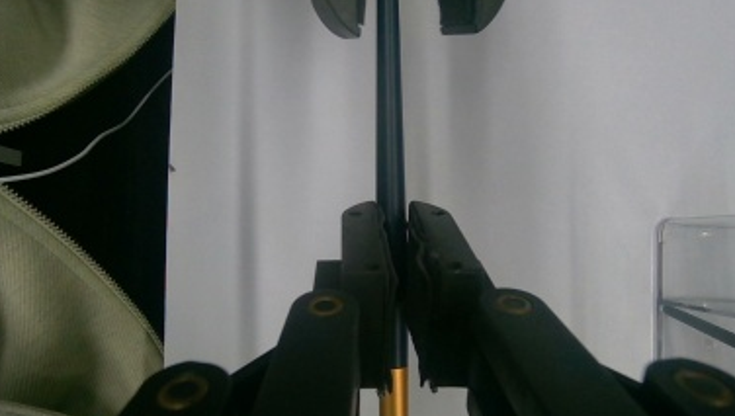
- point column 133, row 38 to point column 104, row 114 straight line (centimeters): 5
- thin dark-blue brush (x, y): column 389, row 114
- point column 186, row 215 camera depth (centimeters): 20
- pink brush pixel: Pink brush not found
